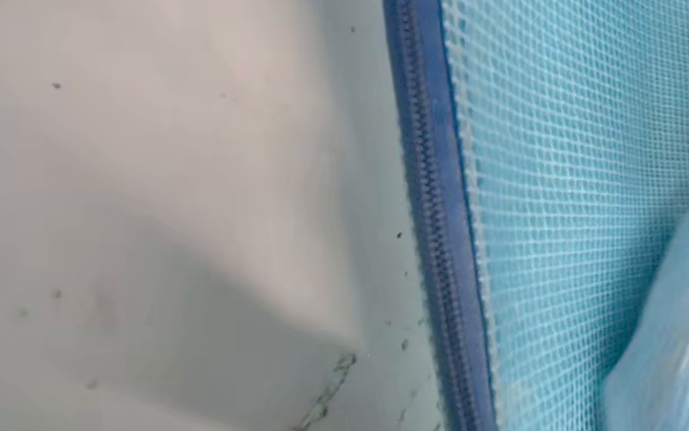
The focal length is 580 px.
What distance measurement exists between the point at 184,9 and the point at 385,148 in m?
0.042

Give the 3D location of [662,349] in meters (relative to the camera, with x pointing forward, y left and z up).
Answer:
(0.119, -0.074, -0.029)

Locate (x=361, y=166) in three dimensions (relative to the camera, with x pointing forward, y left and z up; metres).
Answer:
(0.122, -0.005, 0.009)

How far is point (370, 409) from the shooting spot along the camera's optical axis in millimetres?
117

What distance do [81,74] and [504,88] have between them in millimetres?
75

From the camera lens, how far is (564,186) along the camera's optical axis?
4.95 inches

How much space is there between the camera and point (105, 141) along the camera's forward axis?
4.12 inches

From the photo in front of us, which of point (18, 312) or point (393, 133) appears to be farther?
point (393, 133)

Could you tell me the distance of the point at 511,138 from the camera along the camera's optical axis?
12.1 centimetres

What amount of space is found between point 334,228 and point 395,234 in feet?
0.044

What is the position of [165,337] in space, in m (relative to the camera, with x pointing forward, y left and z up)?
(0.104, 0.028, -0.019)

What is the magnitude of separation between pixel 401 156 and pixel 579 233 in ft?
0.147

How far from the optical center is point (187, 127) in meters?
0.110

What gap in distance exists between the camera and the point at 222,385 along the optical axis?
0.106 m

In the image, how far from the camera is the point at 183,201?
0.108 metres

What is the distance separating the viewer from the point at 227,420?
106mm

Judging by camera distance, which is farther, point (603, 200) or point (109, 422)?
point (603, 200)

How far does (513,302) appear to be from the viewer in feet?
0.389

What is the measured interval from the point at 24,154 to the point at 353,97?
5.4 centimetres

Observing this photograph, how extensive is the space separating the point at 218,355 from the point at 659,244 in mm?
112
